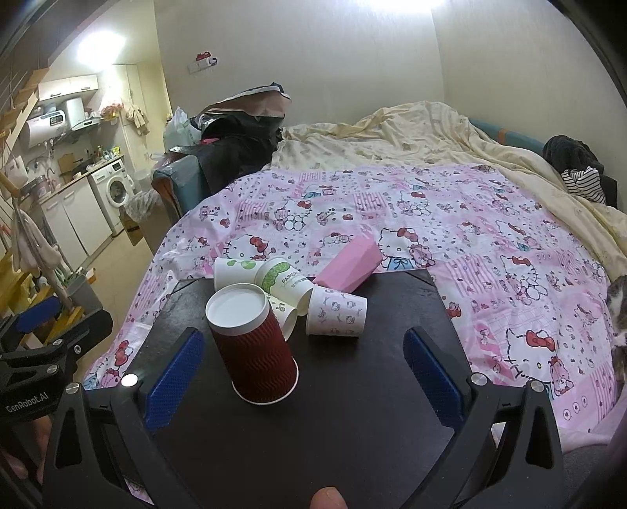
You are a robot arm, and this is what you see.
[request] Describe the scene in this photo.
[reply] Several paper cups sit on a dark table, with gripper jaws with blue pads reaching in from both sides. Behind the table is a bed with patterned and cream bedding. A small kitchen area is visible at the back left.
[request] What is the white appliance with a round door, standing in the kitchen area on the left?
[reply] A washing machine
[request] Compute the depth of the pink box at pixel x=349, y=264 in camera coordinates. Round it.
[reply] 0.36 m.
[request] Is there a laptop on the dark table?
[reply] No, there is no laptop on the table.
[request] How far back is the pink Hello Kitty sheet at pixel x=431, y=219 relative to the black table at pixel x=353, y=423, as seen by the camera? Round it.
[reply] 0.30 m.
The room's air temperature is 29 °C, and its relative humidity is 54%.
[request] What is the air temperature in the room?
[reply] 29 °C
